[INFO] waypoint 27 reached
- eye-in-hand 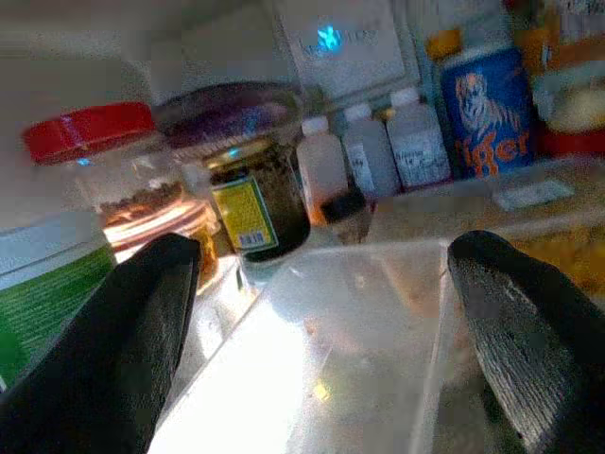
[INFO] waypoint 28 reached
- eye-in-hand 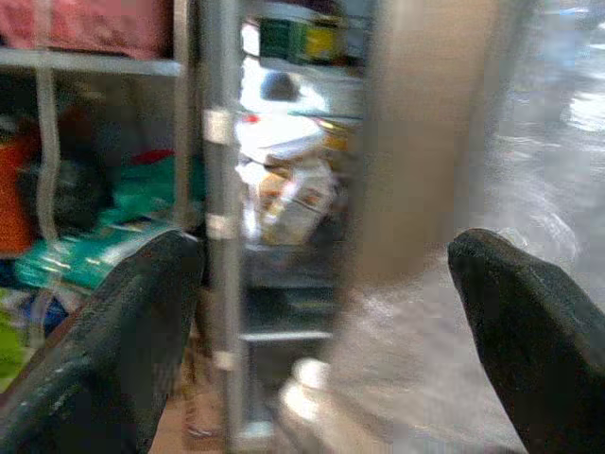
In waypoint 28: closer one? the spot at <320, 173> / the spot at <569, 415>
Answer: the spot at <569, 415>
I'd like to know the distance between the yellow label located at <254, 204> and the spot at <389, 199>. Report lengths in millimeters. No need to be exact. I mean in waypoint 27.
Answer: 125 mm
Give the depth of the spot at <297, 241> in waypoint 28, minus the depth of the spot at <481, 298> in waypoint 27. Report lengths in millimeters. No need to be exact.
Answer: 633 mm
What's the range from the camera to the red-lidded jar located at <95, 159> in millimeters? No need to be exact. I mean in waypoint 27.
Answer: 274 mm
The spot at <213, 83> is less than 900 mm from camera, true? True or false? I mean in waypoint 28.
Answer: true
